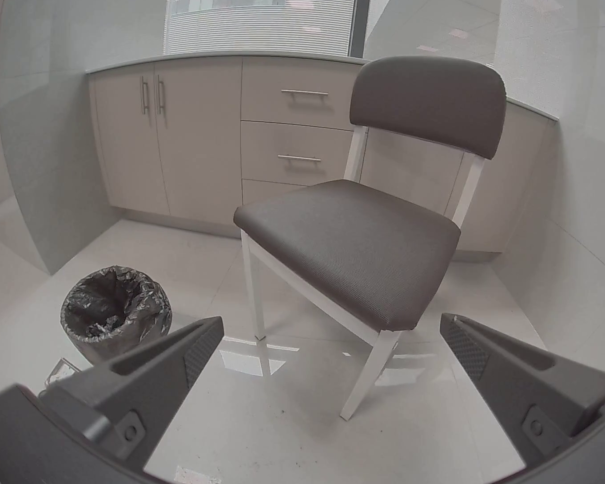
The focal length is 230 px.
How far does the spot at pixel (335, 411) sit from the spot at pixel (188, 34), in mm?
1828 millimeters

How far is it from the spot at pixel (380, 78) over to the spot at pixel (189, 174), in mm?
795 millimeters

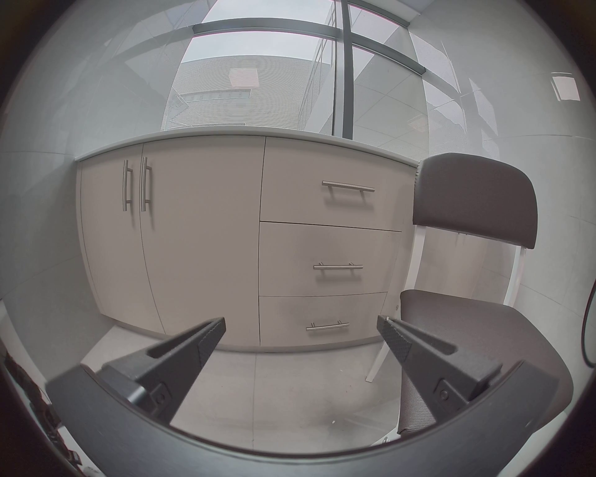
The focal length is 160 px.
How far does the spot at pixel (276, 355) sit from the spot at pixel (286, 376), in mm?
111 millimeters

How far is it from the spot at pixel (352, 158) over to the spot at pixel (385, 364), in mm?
809 millimeters

